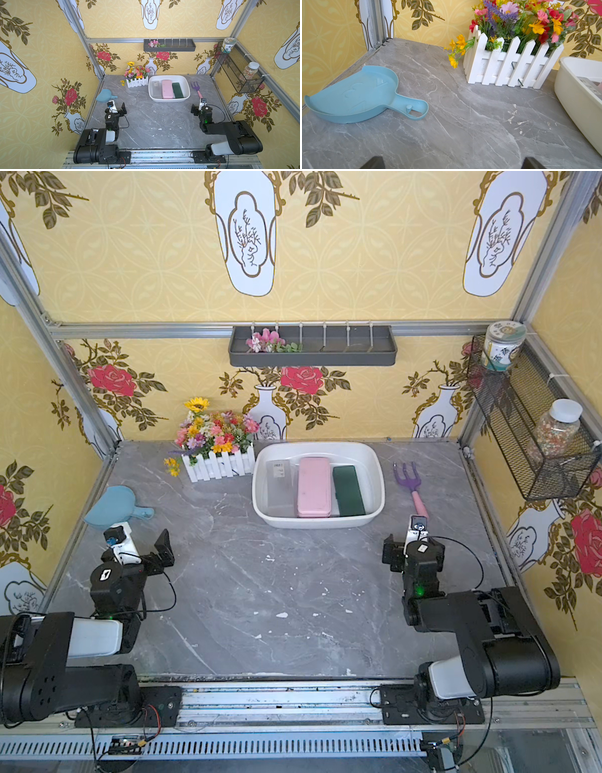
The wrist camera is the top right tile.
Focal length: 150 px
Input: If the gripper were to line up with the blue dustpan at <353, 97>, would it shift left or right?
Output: Left.
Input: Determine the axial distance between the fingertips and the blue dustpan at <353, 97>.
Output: 168 millimeters.
